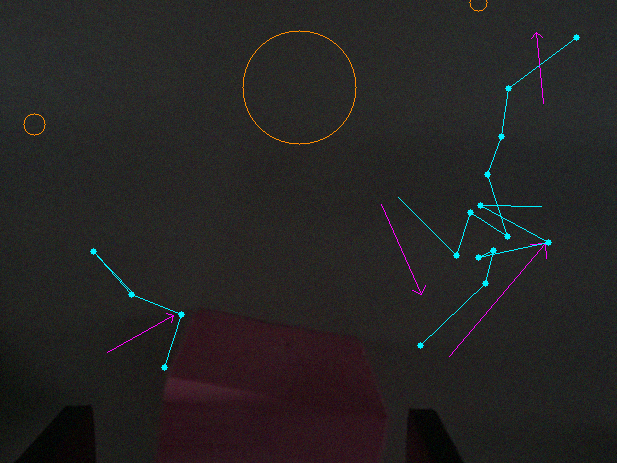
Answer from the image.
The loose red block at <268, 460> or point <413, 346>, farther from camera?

point <413, 346>

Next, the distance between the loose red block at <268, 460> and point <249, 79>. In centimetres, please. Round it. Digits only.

12

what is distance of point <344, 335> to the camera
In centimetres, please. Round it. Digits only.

21

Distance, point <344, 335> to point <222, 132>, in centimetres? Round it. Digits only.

9

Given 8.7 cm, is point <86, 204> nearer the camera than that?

No

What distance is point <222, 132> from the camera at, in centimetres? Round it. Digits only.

20

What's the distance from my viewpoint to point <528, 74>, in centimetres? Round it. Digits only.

20

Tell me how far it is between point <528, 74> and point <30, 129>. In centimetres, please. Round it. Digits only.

17

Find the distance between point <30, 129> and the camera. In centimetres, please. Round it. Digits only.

19

